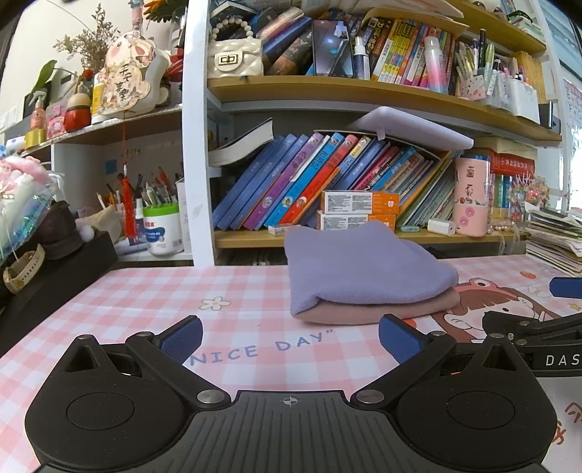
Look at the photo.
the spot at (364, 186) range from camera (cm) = 52
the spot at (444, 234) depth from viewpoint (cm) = 49
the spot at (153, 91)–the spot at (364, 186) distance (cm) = 45
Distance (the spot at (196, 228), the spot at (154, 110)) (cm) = 26
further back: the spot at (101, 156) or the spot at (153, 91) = spot at (101, 156)
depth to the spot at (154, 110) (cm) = 43
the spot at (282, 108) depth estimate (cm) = 52
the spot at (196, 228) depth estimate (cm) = 45
